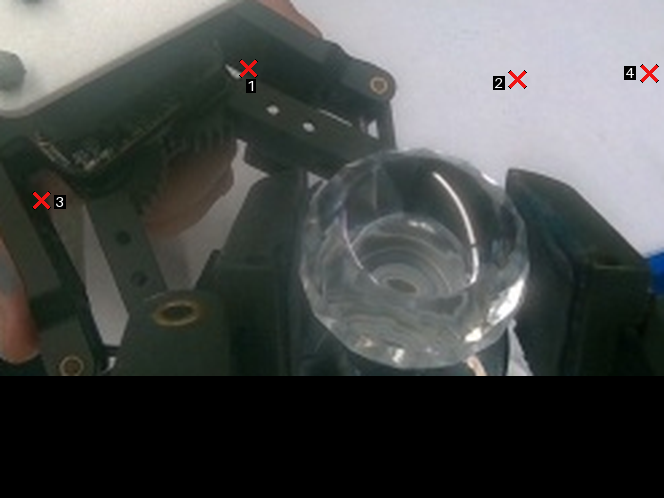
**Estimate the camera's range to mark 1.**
~16 centimeters.

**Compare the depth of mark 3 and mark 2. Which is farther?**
Mark 2.

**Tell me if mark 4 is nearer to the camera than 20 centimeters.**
Nope.

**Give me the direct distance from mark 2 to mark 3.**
~27 centimeters.

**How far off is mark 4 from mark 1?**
~28 centimeters.

